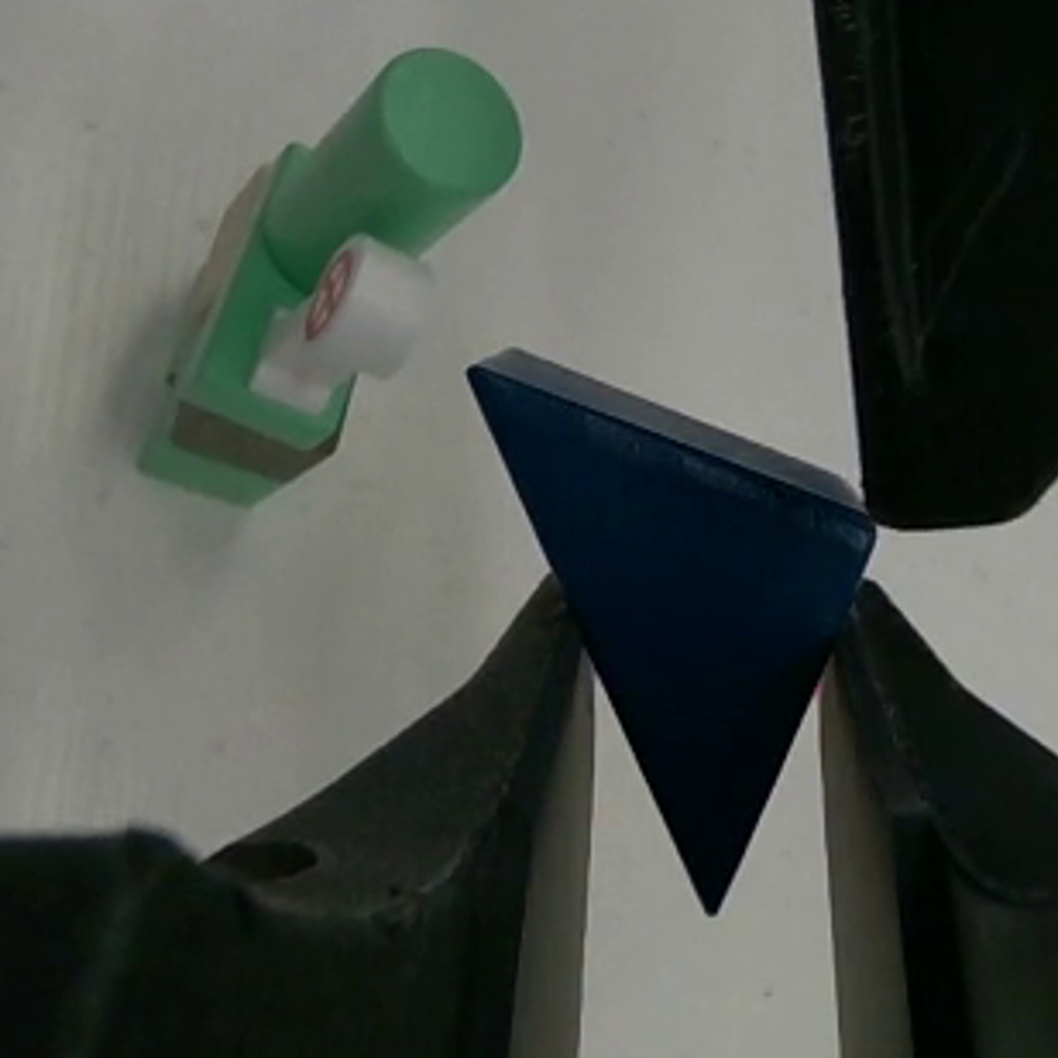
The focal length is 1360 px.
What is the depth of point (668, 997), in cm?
36.5
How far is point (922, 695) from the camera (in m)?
0.103
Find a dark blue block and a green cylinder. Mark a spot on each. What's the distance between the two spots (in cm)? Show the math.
Dark blue block: at (709, 558), depth: about 12.7 cm
Green cylinder: at (424, 145), depth: about 23.8 cm
Gap in the image plane: about 8.0 cm
Depth gap = 23.8 - 12.7 = 11.1 cm
Total distance = sqrt(gap in the image plane^2 + depth gap^2) = sqrt(8.0^2 + 11.1^2) = 13.7 cm
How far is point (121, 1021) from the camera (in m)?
0.035
